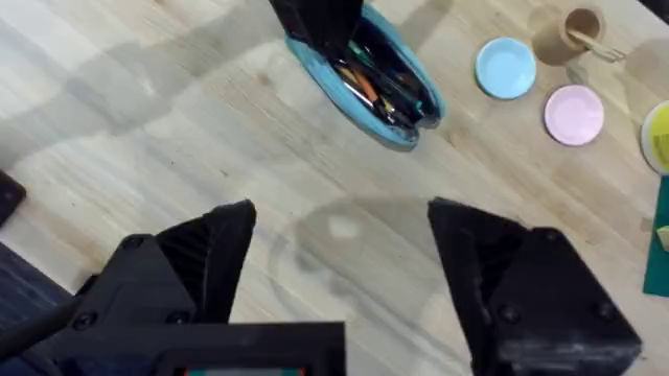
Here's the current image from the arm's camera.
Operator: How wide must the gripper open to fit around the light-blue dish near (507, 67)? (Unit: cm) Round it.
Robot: approximately 8cm
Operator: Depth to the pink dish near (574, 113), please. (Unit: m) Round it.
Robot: approximately 0.51m
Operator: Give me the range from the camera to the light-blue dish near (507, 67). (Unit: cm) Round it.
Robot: approximately 50cm
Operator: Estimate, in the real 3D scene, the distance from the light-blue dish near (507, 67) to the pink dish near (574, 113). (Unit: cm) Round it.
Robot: approximately 11cm
